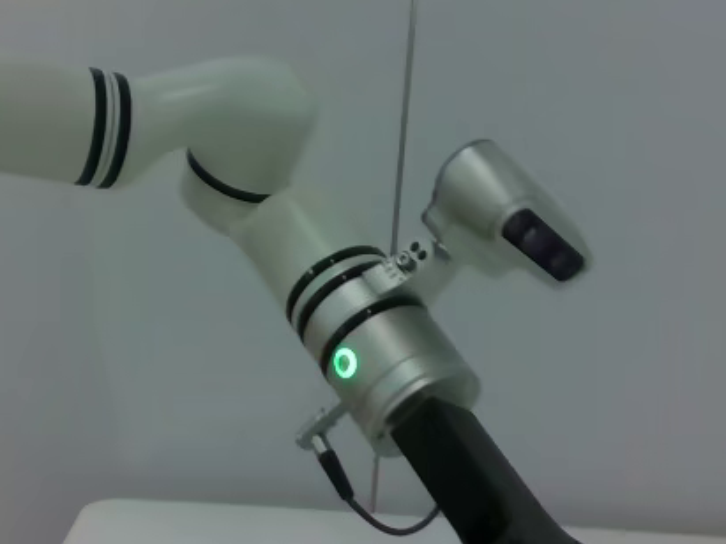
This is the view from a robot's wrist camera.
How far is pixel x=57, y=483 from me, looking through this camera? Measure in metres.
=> Somewhere near 0.794 m.
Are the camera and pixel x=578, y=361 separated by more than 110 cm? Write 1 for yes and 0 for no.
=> 0
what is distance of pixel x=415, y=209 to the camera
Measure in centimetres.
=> I'd estimate 77.8 cm.
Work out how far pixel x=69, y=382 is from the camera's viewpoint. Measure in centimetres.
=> Depth: 78.1 cm.
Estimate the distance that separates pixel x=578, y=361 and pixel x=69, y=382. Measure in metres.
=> Estimated: 0.378 m.
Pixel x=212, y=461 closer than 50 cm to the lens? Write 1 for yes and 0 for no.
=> 0
